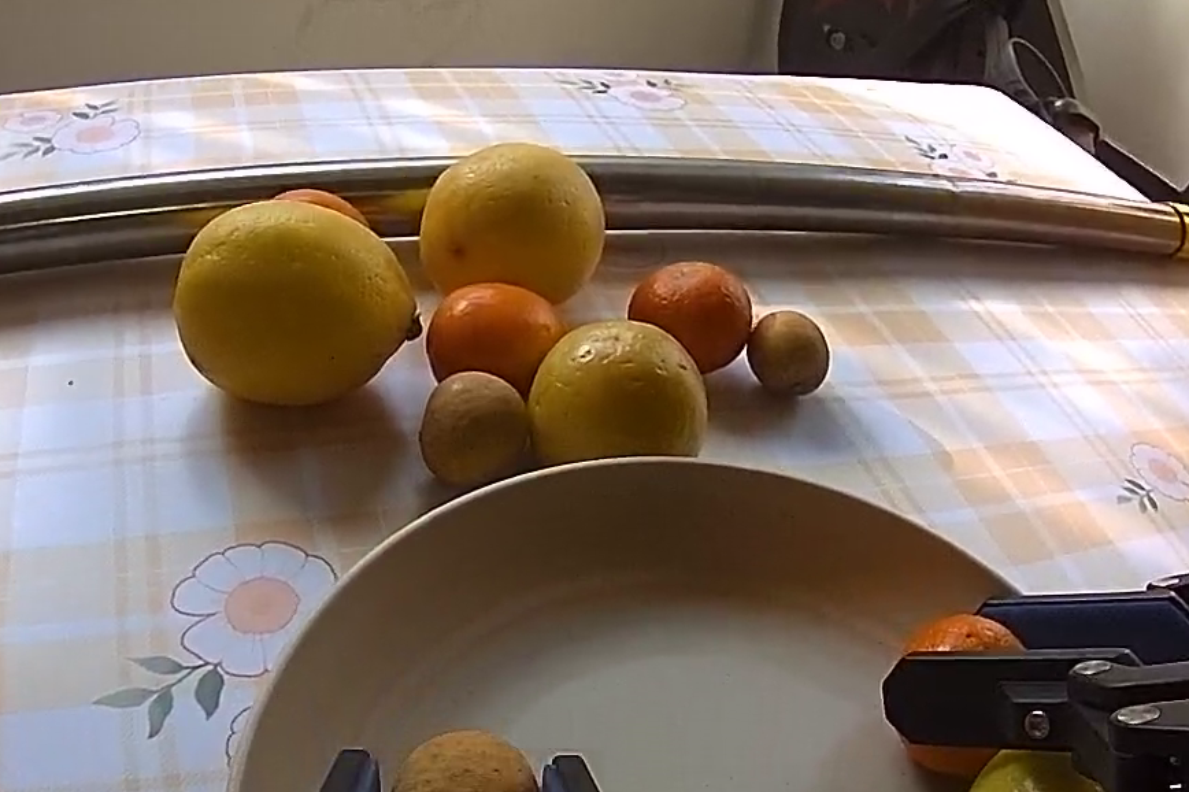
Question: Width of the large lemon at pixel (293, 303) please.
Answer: 6.4 centimeters

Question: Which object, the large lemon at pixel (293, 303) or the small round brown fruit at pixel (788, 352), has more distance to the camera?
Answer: the small round brown fruit

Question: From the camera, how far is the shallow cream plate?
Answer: 23.7 centimeters

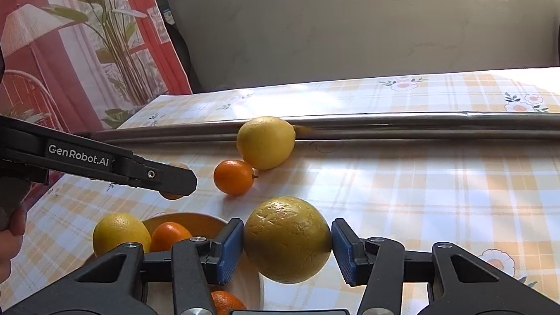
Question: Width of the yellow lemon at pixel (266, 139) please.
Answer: 5.9 centimeters

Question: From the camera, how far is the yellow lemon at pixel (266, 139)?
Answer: 30.9 centimeters

